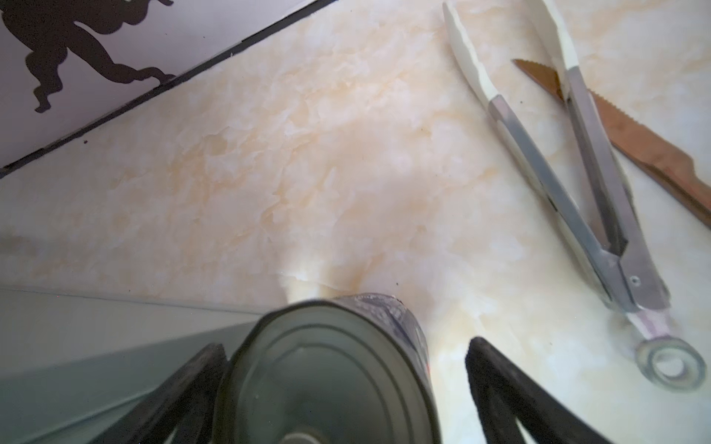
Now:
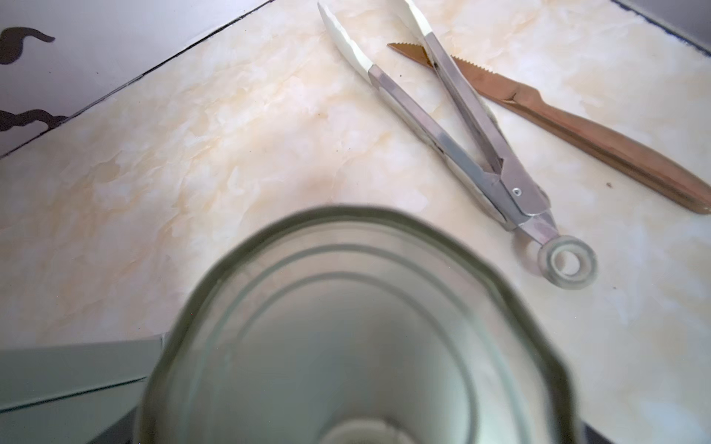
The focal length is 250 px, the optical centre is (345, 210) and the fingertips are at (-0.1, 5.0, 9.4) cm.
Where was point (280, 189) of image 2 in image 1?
[375, 201]
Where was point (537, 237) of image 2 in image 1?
[643, 330]
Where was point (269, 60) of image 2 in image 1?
[374, 53]
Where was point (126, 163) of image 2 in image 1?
[232, 140]
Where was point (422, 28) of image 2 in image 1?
[566, 59]
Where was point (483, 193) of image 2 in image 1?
[593, 269]
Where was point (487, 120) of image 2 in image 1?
[620, 191]
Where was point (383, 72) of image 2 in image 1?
[508, 108]
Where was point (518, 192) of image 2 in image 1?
[637, 282]
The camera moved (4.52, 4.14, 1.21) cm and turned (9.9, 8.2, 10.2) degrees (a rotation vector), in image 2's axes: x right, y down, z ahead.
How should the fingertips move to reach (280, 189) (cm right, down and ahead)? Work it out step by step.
Match in image 1: (375, 201)
Lens distortion: small
Without the rotation = (375, 201) rotated by (-9.9, -8.2, -10.2) degrees = (341, 242)
Shift in x = 341 - 280 = 61 px
Pixels from centre = 341 - 345 = -4 px
Depth = (focal length * move right - pixels from centre * move ahead) / shift = (250 * 4.52 - (-4) * 1.21) / 61 = (1130 - (-4.84)) / 61 = 1134.84 / 61 = 18.6 cm
Right of the camera = (x - centre x) * depth / focal length = (280 - 345) * 18.6 / 250 = -4.8 cm
Down from the camera = (y - centre y) * depth / focal length = (189 - 210) * 18.6 / 250 = -1.6 cm
Offset = (right, down, depth) - fingertips = (-4.8, -1.6, 18.6) - (-0.1, 5.0, 9.4) = (-4.7, -6.6, 9.2) cm
Between the fingers? no
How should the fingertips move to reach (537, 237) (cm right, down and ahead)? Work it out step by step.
Match in image 1: (643, 330)
Lens distortion: small
Without the rotation = (643, 330) rotated by (-9.9, -8.2, -10.2) degrees = (604, 314)
Shift in y = 314 - 237 = 77 px
Pixels from centre = 314 - 210 = 104 px
Depth = (focal length * move down - pixels from centre * move ahead) / shift = (250 * 4.14 - 104 * 1.21) / 77 = (1035 - 125.84) / 77 = 909.16 / 77 = 11.8 cm
Right of the camera = (x - centre x) * depth / focal length = (537 - 345) * 11.8 / 250 = 9.1 cm
Down from the camera = (y - centre y) * depth / focal length = (237 - 210) * 11.8 / 250 = 1.3 cm
Offset = (right, down, depth) - fingertips = (9.1, 1.3, 11.8) - (-0.1, 5.0, 9.4) = (9.2, -3.7, 2.4) cm
Between the fingers? no
